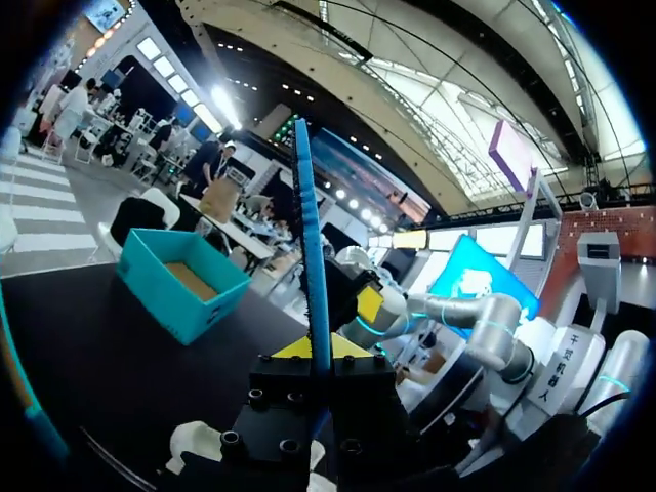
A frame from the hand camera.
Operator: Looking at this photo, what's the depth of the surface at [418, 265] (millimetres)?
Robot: 5360 mm.
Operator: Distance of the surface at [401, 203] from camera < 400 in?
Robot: Yes.
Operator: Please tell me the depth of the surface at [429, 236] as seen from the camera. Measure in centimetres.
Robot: 524.0 cm.
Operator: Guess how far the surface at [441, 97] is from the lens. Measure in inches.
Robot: 140.8 in.
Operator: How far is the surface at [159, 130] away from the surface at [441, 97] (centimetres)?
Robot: 655.4 cm.
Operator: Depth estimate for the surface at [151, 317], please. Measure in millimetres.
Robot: 387 mm.
